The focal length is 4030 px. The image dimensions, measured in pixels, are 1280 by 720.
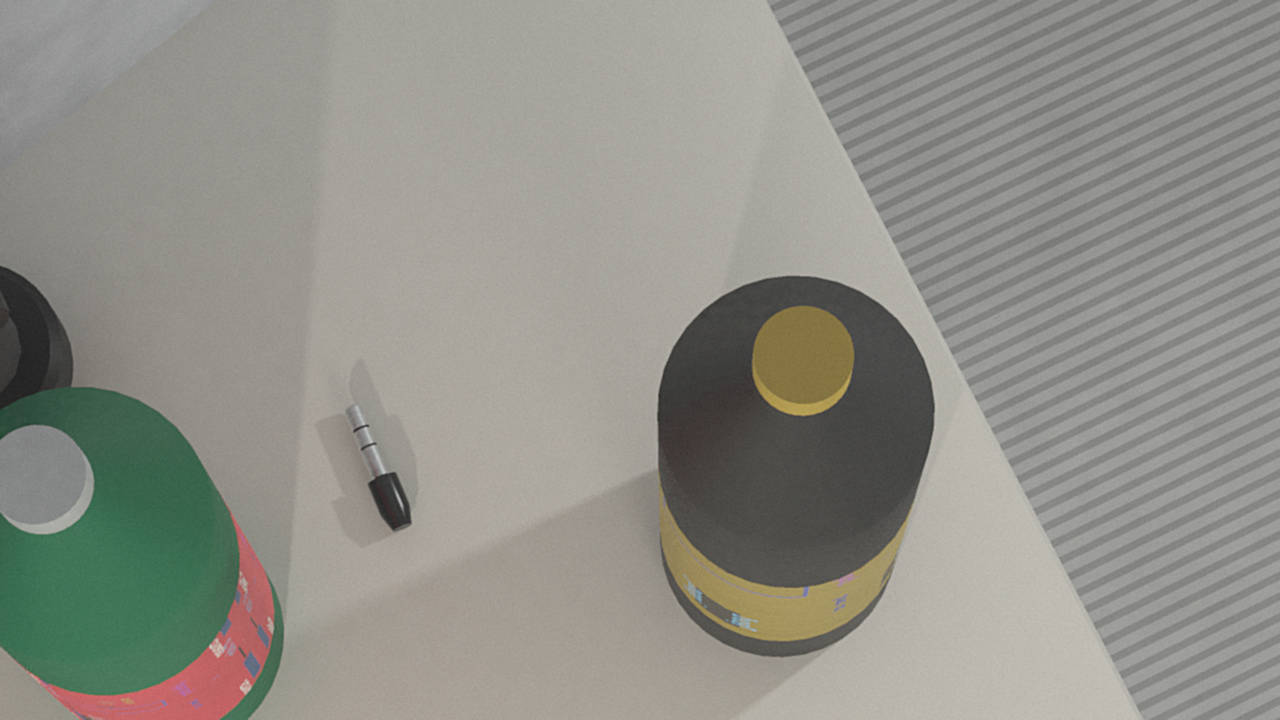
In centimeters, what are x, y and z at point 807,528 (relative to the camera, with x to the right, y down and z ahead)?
(5.2, 5.3, 125.7)

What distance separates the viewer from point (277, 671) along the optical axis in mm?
1490

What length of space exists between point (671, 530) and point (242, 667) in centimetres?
16.3

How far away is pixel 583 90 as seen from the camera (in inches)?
60.63

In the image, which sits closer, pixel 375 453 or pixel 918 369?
pixel 918 369

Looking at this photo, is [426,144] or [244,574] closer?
[244,574]

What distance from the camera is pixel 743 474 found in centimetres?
124.4

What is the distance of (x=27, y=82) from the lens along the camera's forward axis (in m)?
1.48

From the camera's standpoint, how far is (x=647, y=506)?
150.4 centimetres

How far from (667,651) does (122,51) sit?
1.005 ft

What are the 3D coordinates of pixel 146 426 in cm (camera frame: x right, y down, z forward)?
(-15.5, 2.1, 126.1)

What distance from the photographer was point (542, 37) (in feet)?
5.07

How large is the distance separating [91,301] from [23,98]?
0.09 m

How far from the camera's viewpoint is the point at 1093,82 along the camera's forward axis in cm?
237.4

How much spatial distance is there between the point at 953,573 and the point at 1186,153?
91.3 cm

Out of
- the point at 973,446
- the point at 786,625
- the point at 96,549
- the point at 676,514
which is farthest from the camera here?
the point at 973,446

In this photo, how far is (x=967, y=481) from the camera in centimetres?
150.5
